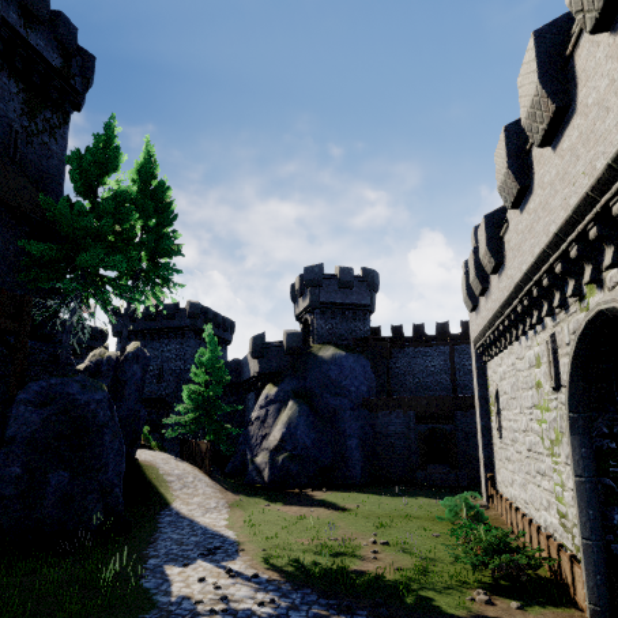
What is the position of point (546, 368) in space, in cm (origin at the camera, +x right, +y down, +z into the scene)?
(673, 174, 1254)

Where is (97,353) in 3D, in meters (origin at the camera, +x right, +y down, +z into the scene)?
(-11.23, 2.41, 22.51)

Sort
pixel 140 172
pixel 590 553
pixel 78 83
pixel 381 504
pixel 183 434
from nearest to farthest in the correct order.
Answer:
pixel 590 553
pixel 381 504
pixel 140 172
pixel 78 83
pixel 183 434

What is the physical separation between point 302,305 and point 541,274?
29.2 m

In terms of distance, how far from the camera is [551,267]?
10722 millimetres

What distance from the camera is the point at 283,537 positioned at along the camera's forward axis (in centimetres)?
1614

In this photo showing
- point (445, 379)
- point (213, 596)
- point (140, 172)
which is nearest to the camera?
point (213, 596)

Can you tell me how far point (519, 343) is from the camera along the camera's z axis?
51.4 feet

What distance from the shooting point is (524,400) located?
15.2m

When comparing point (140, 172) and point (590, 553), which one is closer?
point (590, 553)

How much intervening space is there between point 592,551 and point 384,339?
27619 millimetres

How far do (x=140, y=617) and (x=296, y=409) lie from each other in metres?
21.4

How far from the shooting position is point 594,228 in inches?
328

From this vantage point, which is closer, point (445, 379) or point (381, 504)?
point (381, 504)

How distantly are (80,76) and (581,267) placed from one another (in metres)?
31.4

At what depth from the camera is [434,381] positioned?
123 ft

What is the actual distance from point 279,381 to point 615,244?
93.0ft

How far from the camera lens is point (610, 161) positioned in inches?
284

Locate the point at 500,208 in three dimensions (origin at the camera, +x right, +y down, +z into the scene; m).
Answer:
(6.63, -3.40, 15.82)

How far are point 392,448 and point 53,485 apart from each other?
21.8 m

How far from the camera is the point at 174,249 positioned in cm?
2596

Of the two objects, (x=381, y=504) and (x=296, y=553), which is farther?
(x=381, y=504)

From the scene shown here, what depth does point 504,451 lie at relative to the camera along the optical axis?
61.9 feet
